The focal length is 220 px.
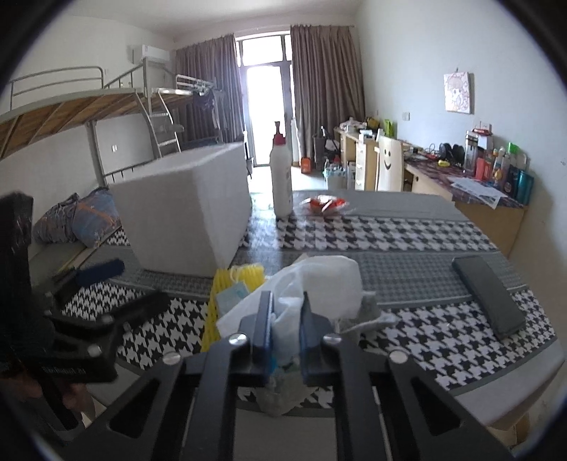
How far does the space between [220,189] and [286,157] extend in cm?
16.7

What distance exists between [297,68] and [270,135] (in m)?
1.345

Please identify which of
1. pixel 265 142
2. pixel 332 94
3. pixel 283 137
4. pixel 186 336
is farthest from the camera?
pixel 265 142

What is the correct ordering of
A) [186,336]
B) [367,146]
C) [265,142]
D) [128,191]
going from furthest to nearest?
[265,142], [367,146], [128,191], [186,336]

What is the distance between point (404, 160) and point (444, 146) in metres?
0.362

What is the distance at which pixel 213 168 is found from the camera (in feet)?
0.822

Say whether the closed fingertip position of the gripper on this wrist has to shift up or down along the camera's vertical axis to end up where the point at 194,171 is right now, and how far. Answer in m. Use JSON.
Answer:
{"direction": "up", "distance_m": 0.113}

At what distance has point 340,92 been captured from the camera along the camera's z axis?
291.6 cm

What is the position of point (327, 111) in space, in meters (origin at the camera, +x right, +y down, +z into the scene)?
(0.729, -2.172, 3.119)

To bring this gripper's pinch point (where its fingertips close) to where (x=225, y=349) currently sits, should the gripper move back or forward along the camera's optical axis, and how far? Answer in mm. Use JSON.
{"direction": "back", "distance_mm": 59}

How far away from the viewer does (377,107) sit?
2.417 m

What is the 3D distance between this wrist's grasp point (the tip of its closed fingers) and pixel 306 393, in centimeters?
9.0

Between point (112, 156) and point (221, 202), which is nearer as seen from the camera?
point (221, 202)

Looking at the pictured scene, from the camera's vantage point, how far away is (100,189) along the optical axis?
43.96 inches

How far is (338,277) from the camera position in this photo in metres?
0.135

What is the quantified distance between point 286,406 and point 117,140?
126.70 inches

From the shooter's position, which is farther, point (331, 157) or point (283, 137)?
point (331, 157)

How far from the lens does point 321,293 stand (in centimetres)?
12.9

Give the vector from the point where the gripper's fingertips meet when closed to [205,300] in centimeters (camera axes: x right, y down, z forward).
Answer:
(-10.4, 4.0, 13.6)

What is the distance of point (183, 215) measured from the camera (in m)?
0.247

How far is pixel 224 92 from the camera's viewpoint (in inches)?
116.97

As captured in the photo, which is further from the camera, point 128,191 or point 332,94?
point 332,94

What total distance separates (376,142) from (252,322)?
1.901 meters

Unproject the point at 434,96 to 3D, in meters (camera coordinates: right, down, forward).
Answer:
(1.184, -1.141, 1.103)

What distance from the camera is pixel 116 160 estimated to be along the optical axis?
2052 millimetres

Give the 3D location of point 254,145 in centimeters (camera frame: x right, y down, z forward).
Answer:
(-53.8, -176.4, 367.6)

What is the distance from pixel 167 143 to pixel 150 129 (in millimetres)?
238
